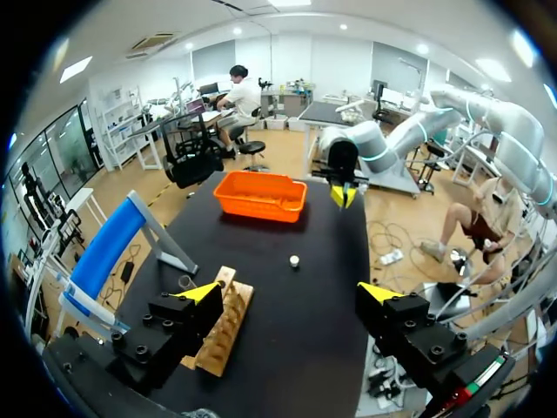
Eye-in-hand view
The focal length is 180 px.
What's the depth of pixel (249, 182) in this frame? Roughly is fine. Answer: 0.7 m.
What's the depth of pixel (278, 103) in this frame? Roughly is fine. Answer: 3.5 m.
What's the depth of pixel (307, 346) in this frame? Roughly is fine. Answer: 0.3 m.
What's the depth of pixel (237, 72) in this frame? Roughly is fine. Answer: 1.7 m.
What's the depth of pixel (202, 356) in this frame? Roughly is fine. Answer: 0.3 m.
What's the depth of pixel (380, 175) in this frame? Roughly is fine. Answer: 2.1 m.
